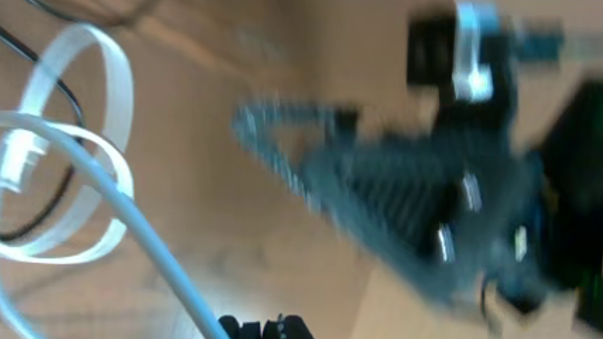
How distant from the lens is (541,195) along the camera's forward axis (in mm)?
244

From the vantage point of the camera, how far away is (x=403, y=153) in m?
0.162

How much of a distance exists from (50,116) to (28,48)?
0.049 metres

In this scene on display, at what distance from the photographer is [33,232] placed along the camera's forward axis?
1.077 feet

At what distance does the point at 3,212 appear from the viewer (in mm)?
307

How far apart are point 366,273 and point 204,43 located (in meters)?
0.620

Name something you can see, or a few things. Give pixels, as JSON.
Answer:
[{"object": "white cable", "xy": [112, 194]}]

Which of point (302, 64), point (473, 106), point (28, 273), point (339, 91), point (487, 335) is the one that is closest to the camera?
point (473, 106)

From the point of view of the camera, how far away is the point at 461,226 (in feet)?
0.545

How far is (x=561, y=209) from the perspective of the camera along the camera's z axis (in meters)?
0.247

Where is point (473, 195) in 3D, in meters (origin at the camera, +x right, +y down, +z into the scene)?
(0.060, 0.009, 0.165)

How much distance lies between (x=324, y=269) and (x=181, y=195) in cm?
36.5

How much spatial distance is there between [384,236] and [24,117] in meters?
0.232

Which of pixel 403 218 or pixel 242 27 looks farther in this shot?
pixel 242 27

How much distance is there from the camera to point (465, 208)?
0.166 meters

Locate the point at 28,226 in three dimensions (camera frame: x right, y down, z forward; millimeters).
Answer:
(-204, 43, 325)

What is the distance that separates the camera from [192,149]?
44.4cm

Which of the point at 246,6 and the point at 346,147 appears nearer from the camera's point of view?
the point at 346,147
